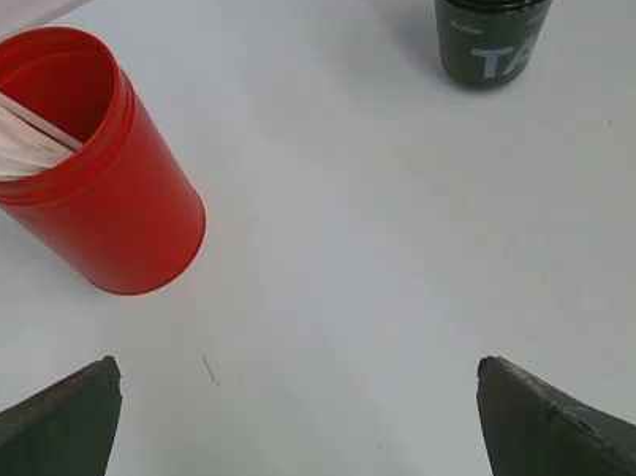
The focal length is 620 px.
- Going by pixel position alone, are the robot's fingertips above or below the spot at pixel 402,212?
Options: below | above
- below
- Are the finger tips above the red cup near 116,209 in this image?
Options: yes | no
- no
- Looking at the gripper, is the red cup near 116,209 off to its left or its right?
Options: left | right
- left
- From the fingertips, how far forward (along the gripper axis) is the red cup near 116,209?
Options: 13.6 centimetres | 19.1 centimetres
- 19.1 centimetres
